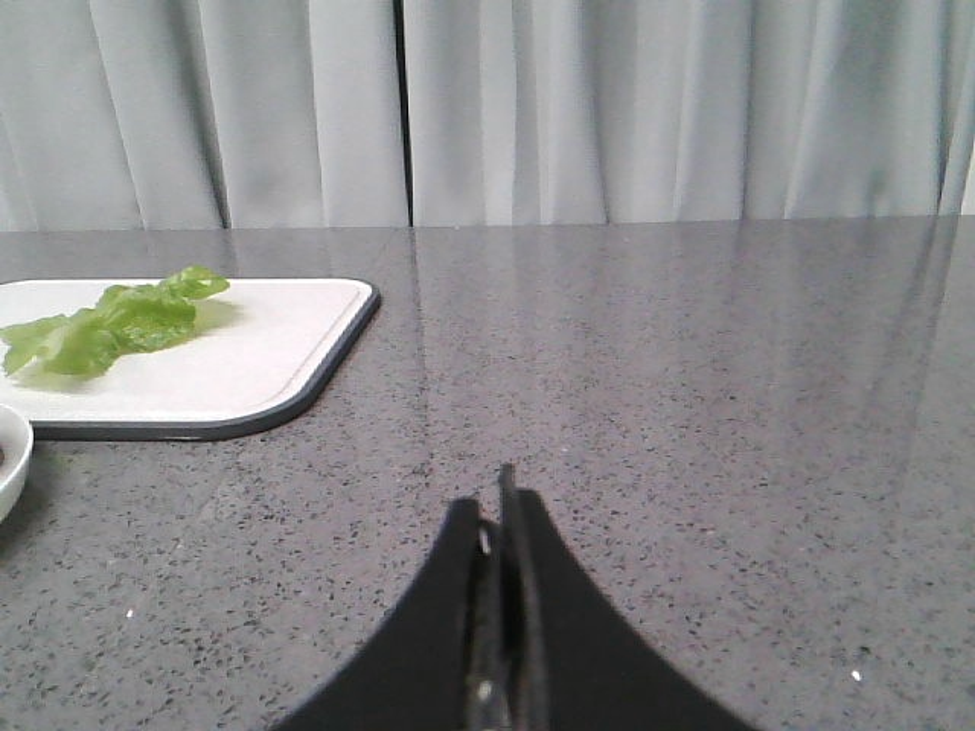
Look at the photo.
The left/right gap between the gripper fingers and the cutting board at x=230, y=367 measures 14.7 cm to the left.
Only counting the approach direction, the cutting board at x=230, y=367 is forward of the fingertip plane by 29.3 cm.
For the fingertips to be even with the ruffled green lettuce at x=107, y=323, the arm must advance 33.5 cm.
